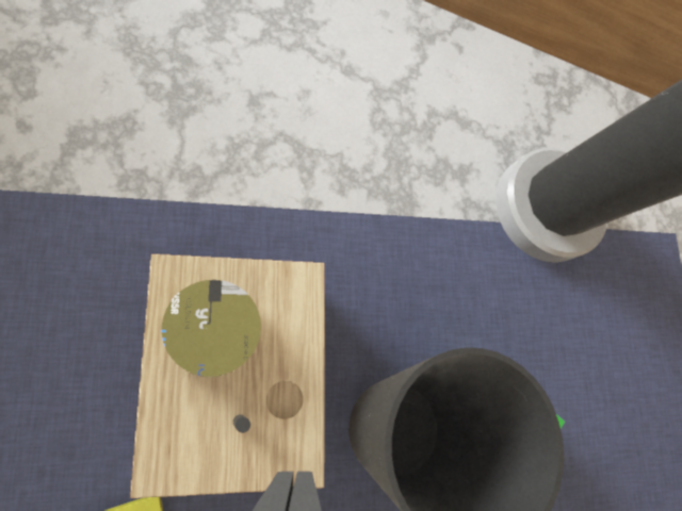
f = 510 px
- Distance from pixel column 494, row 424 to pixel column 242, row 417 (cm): 14
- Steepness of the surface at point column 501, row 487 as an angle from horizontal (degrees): 83
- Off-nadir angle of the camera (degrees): 20
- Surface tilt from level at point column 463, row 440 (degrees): 83
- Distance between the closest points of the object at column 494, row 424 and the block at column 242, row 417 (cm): 2
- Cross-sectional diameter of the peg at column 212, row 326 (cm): 5
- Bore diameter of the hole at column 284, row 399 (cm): 2
